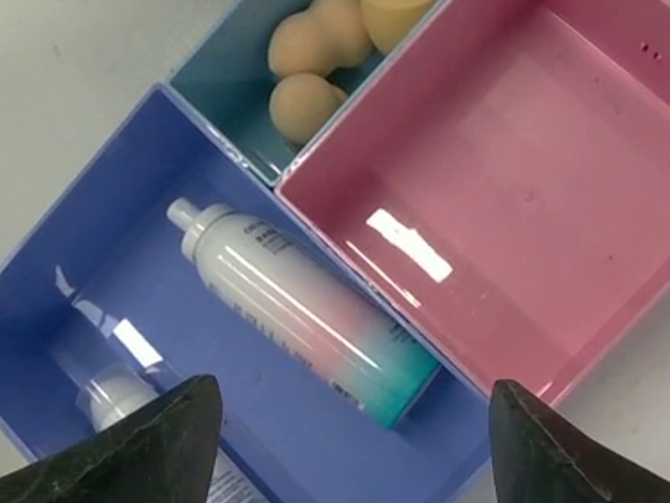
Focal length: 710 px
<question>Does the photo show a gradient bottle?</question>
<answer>yes</answer>
